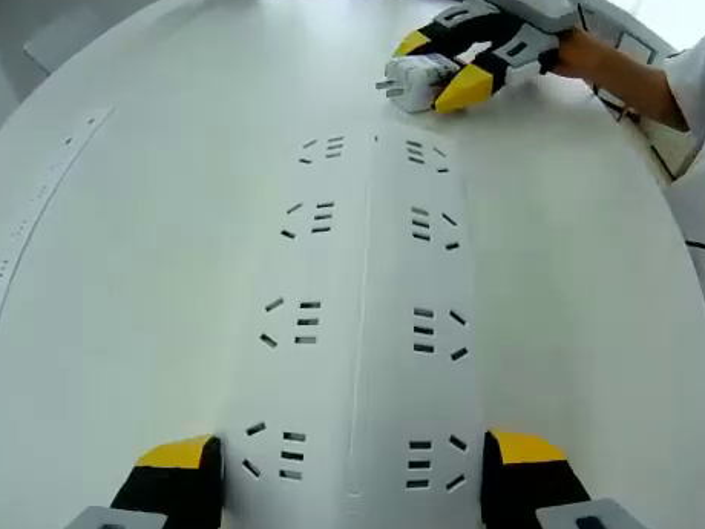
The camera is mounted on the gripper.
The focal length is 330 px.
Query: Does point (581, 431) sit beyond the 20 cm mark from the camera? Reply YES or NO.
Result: NO
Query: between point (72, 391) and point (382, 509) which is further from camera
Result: point (72, 391)
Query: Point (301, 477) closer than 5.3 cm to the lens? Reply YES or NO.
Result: NO
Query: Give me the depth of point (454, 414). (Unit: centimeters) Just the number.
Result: 8.9
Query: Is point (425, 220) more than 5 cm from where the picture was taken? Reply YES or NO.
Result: YES
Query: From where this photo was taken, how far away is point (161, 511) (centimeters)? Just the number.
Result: 5.3
